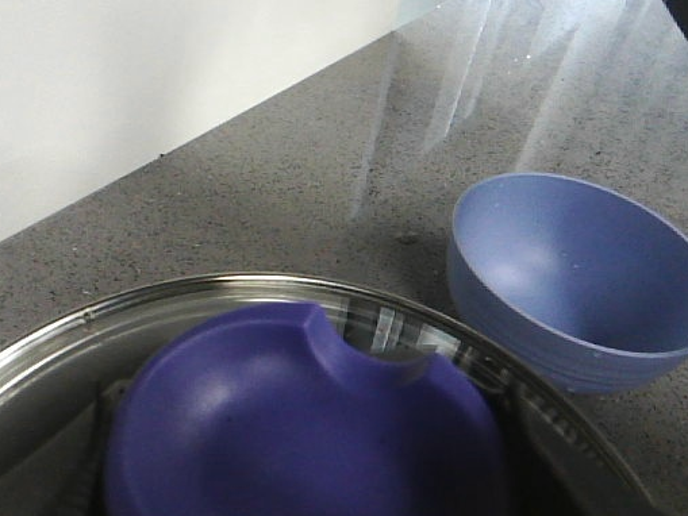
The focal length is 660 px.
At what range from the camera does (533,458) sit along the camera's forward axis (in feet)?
0.293

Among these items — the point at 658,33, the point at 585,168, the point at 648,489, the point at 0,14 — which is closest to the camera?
the point at 0,14

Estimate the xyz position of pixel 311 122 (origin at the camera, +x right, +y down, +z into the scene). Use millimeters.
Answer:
(-27, -115, 559)

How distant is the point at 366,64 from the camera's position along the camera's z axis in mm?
661

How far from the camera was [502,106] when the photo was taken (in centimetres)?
64.5

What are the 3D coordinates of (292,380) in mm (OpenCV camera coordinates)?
(-8, 18, 100)

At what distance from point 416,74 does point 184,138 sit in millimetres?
269

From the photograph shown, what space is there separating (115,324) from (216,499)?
0.326ft

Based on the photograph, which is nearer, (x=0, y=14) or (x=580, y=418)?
(x=580, y=418)

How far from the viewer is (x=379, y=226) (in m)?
0.471

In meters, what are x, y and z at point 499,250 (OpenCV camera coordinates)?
(0.097, -0.005, 0.423)

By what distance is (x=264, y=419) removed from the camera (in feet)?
0.319

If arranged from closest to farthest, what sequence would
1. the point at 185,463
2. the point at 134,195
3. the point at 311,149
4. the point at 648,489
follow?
1. the point at 185,463
2. the point at 648,489
3. the point at 134,195
4. the point at 311,149

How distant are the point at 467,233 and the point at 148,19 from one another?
0.764 feet

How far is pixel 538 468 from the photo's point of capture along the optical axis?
0.288ft

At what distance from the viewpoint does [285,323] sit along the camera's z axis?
0.102 m

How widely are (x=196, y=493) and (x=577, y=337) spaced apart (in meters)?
0.356

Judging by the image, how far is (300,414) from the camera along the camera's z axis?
0.322 feet

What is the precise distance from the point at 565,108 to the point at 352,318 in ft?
1.763

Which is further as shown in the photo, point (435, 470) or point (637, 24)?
point (637, 24)

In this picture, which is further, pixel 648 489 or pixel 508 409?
pixel 648 489

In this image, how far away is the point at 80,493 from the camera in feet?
0.262

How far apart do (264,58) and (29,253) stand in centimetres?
24.9
